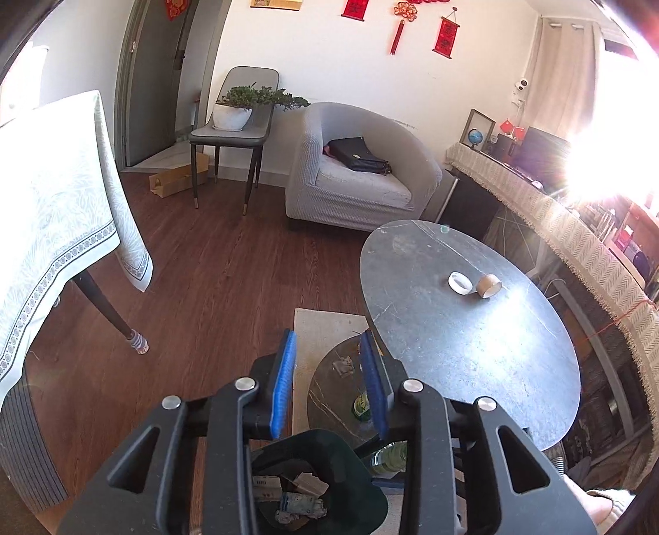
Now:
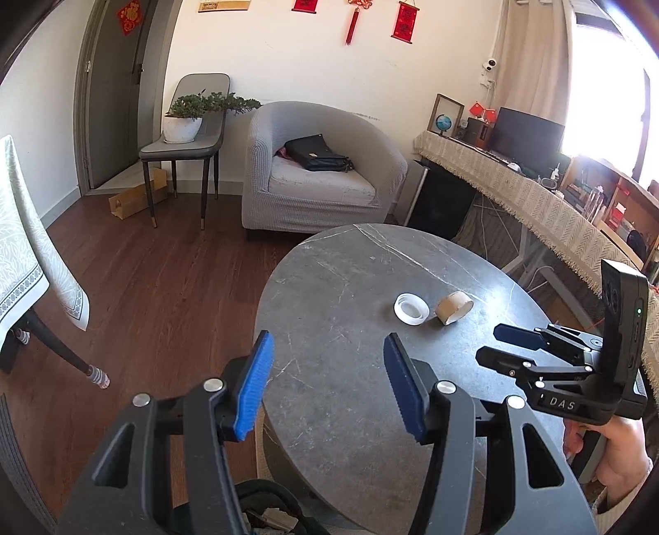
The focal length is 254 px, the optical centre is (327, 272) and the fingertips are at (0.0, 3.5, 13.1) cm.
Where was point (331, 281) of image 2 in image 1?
[404, 257]
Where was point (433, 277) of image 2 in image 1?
[471, 266]
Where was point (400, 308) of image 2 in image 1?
[452, 281]
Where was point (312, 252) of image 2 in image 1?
[388, 236]
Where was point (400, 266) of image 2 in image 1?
[448, 254]
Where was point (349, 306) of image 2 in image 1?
[420, 276]
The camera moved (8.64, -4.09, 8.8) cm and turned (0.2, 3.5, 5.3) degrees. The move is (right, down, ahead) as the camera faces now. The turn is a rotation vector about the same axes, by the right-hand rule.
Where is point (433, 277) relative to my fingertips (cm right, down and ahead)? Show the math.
Same point in image 1: (471, 266)
Lens distortion: too large to triangulate
Depth by eye ≈ 34.3 cm
Right of the camera ≈ 15.3 cm
Down from the camera ≈ 0.6 cm
From the fingertips = (right, down, depth) - fingertips = (15.3, 0.6, 34.3) - (0.0, 3.5, 13.1) = (15.3, -2.9, 21.2) cm
Would closing now pinch that exact spot? no
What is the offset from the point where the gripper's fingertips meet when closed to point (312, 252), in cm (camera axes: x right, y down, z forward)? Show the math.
Same point in image 1: (388, 236)
Lens distortion: small
With the camera's turn undone = (388, 236) rotated by (-0.2, -3.5, -5.3) degrees = (368, 233)
Disparity in x = 368 - 312 = 56 px
Pixels from centre = 368 - 327 = 41 px
Depth = (focal length · move right - pixels from centre · move ahead) / disparity = (254 · 8.64 - 41 · 8.8) / 56 = (2194.56 - 360.8) / 56 = 1833.76 / 56 = 32.7 cm
Right of the camera = (x - centre x) · depth / focal length = (312 - 327) · 32.7 / 254 = -1.9 cm
Down from the camera = (y - centre y) · depth / focal length = (252 - 272) · 32.7 / 254 = -2.6 cm
From the fingertips = (right, down, depth) - fingertips = (-1.9, -2.6, 32.7) - (0.0, 3.5, 13.1) = (-1.9, -6.1, 19.6) cm
Would closing now pinch that exact spot? no
